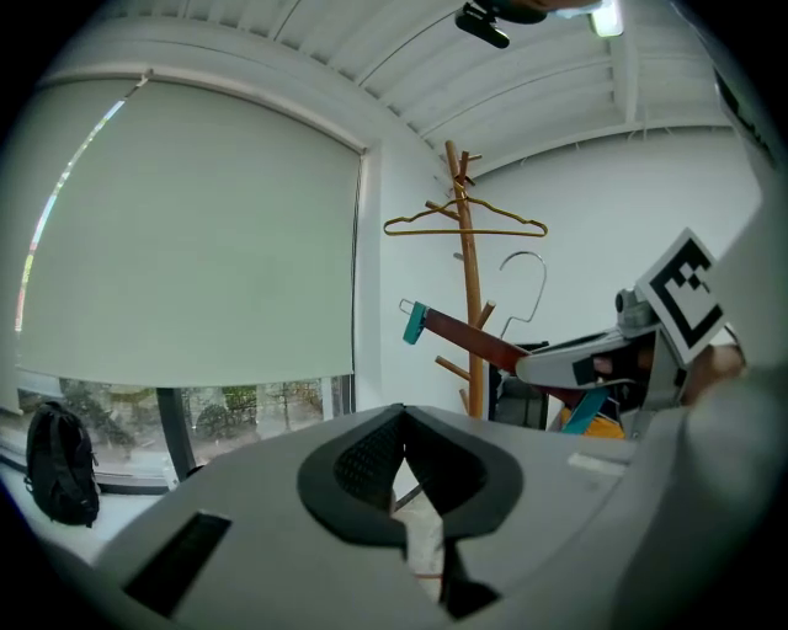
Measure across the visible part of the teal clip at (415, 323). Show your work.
True size ≈ 5.9 cm
Opposite edges: (409, 344), (422, 304)
Size in pixels = √((422 − 409)² + (344 − 304)²) = 42 px
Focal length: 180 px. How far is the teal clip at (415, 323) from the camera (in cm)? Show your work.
Distance from the camera = focal length × true size ÷ size in pixels = 180 × 5.9 ÷ 42 = 25.3 cm
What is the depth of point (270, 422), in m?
0.862
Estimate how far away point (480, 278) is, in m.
1.649
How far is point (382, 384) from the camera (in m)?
0.906
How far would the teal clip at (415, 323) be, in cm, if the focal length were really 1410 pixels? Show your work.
Distance from the camera = focal length × true size ÷ size in pixels = 1410 × 5.9 ÷ 42 = 198.1 cm
